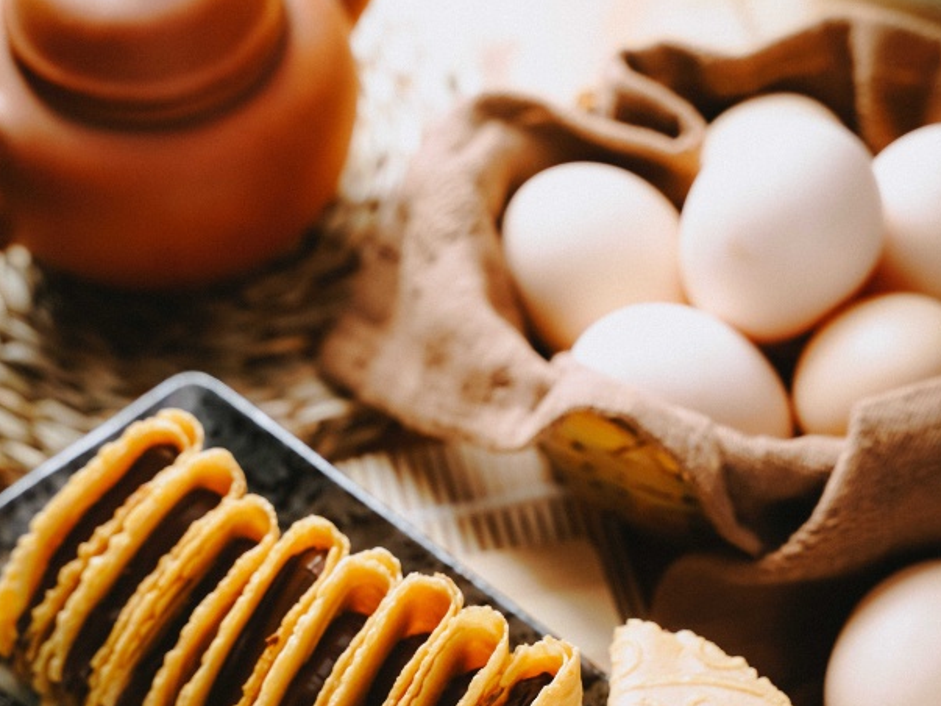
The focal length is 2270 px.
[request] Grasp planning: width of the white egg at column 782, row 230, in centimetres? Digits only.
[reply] 4.9
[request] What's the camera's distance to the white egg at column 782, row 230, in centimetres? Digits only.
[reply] 55.7
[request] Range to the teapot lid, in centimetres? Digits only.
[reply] 56.3
